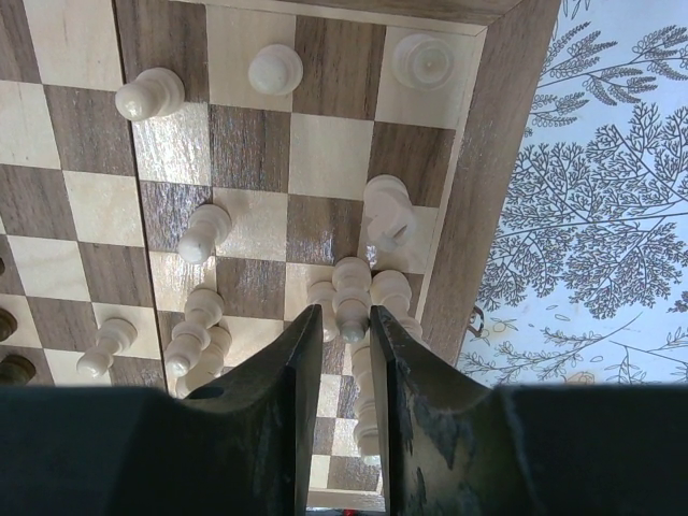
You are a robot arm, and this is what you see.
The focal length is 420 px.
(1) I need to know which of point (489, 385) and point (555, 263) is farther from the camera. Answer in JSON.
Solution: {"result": "point (489, 385)"}
